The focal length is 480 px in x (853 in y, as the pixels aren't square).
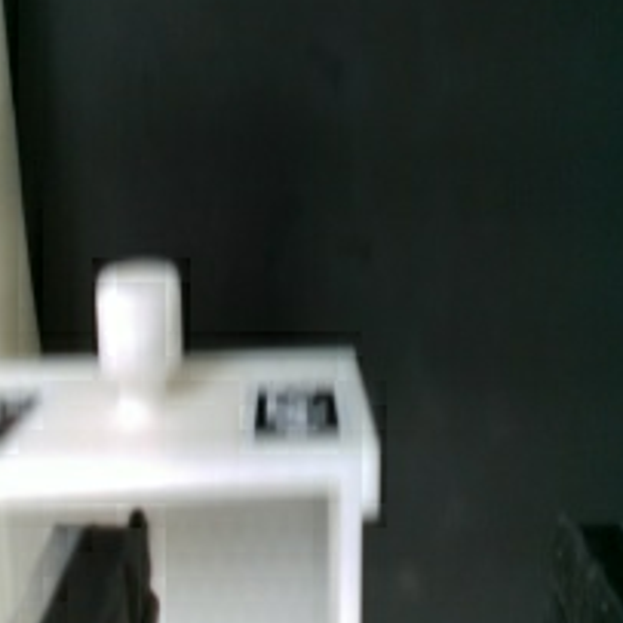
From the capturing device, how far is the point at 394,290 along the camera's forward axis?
18.9 centimetres

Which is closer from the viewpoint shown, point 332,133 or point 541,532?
point 332,133

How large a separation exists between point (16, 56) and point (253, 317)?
0.096 m

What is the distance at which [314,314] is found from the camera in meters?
0.189

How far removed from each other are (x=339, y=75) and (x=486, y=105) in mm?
55

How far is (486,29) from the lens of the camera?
0.175m

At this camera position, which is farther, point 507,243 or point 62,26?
point 507,243

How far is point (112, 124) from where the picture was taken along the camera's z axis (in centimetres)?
17.4

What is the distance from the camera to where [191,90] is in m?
0.173

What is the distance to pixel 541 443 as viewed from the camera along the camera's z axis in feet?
0.666

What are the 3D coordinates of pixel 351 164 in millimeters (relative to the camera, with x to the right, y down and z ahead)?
(15, -31, 180)

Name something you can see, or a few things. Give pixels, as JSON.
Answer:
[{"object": "short round knob", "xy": [139, 311]}]

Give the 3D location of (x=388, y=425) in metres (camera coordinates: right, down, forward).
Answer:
(0.031, 0.026, 0.198)

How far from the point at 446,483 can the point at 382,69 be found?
0.100 m

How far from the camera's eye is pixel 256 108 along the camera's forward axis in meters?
0.176

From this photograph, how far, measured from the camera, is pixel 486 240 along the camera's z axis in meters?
0.188

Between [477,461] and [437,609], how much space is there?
4.2 centimetres
